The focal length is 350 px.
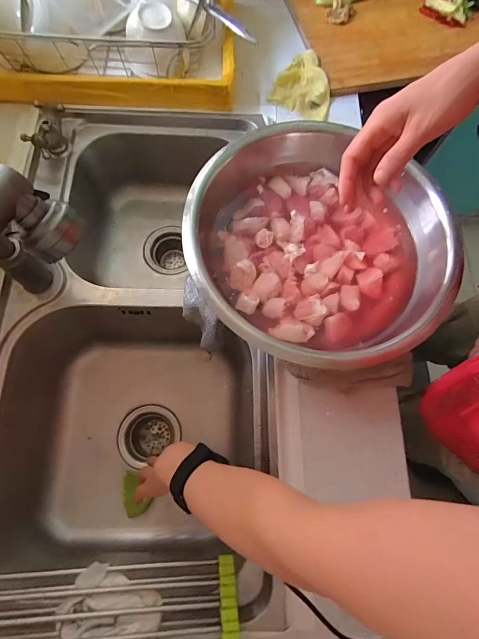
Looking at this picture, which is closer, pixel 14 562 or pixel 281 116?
pixel 14 562

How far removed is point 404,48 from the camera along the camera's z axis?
67.3 cm

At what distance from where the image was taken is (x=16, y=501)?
59.7 centimetres

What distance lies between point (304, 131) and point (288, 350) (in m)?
0.32

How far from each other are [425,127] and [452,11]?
65.7 cm

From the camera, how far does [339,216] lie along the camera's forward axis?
1.731 ft

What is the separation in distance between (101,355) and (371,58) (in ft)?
2.42

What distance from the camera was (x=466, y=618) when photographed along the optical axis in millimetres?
159

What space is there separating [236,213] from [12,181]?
30.4 cm

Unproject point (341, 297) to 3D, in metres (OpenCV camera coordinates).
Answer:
(0.140, -0.030, 0.483)

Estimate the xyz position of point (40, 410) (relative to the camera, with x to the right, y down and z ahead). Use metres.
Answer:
(-0.377, 0.173, 0.670)

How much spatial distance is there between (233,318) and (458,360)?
0.50m

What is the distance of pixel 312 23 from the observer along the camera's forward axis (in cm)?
68.9

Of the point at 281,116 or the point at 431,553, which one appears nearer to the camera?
the point at 431,553

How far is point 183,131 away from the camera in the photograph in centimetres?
62.2

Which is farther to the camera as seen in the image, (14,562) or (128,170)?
(128,170)

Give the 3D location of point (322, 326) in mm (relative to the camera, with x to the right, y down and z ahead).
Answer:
(110, 9, 467)

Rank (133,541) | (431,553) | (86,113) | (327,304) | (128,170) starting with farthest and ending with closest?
(128,170) → (86,113) → (133,541) → (327,304) → (431,553)

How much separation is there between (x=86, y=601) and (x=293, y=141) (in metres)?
0.61

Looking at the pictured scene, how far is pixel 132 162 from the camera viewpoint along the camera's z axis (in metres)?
0.67

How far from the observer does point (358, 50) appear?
2.167 ft

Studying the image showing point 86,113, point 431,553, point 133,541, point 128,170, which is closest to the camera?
point 431,553

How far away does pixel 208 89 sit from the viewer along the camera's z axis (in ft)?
1.93
